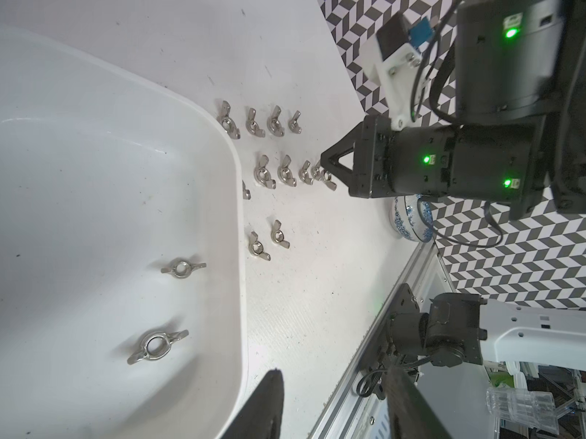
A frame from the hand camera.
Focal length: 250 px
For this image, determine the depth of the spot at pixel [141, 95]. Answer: 19.2 cm, roughly.
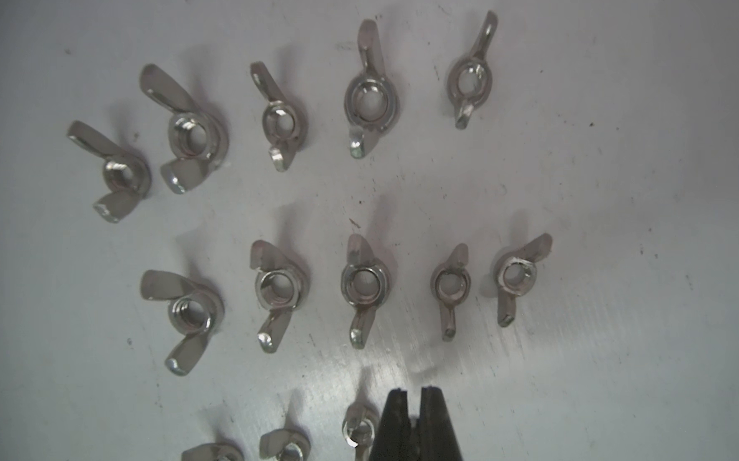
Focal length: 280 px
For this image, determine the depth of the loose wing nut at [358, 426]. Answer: 12.2 cm, roughly.
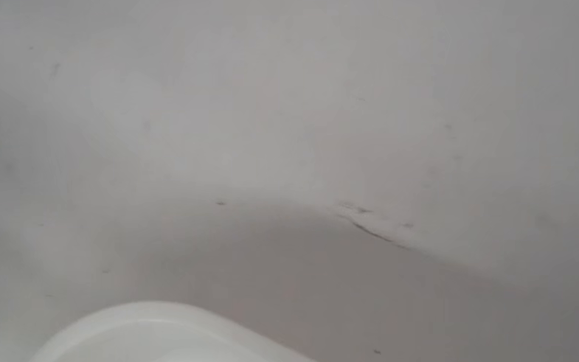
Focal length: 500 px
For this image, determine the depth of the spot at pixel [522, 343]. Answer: 17.9 cm, roughly.
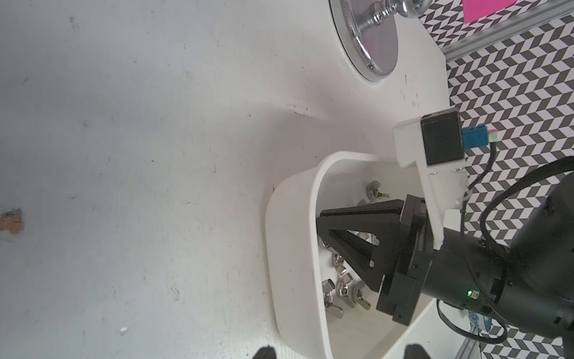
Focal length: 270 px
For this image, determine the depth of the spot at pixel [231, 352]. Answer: 19.1 cm, roughly.
